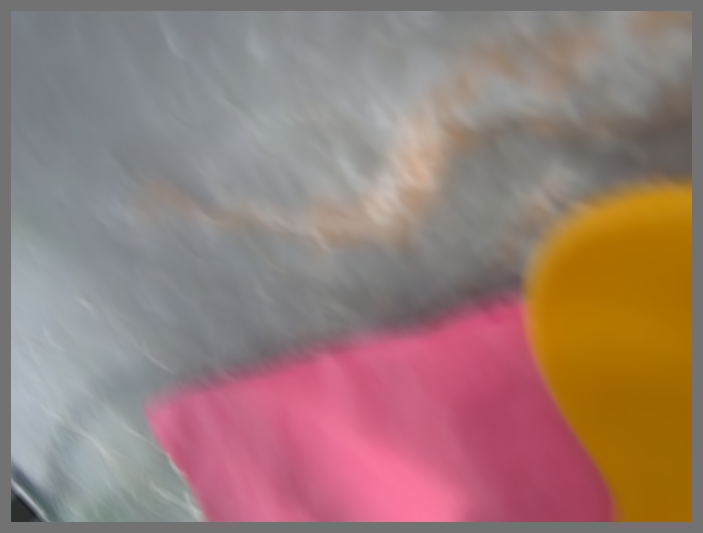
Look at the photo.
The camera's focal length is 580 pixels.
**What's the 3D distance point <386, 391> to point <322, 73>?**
about 0.042 m

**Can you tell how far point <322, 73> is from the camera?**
about 0.075 m

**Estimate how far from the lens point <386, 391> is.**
about 0.086 m

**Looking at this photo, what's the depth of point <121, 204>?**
about 0.131 m

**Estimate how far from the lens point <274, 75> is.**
about 0.082 m

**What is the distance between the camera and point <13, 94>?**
about 0.146 m

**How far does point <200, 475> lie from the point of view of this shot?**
about 0.148 m

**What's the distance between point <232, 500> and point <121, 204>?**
about 0.067 m

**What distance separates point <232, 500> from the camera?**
about 0.142 m

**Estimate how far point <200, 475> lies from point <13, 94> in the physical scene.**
about 0.091 m

